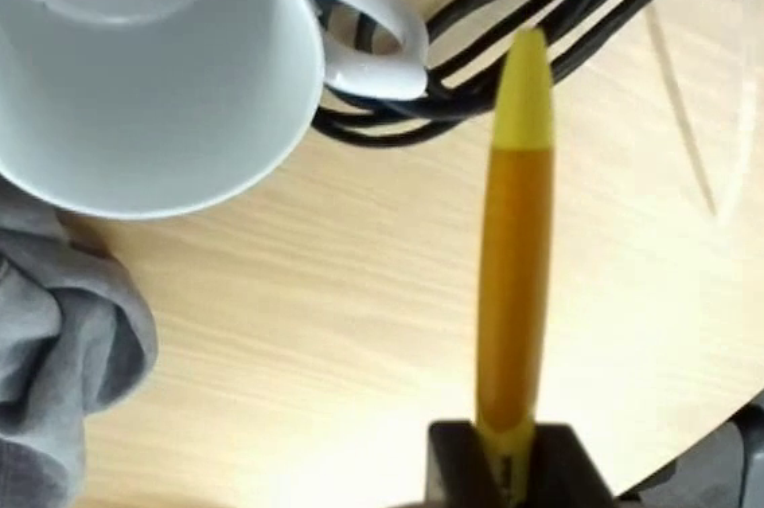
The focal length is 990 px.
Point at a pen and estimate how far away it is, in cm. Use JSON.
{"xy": [513, 256], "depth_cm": 15.0}
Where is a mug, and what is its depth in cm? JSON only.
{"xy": [139, 96], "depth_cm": 29.8}
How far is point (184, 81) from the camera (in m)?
0.30
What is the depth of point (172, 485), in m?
0.60
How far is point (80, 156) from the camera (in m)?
0.28
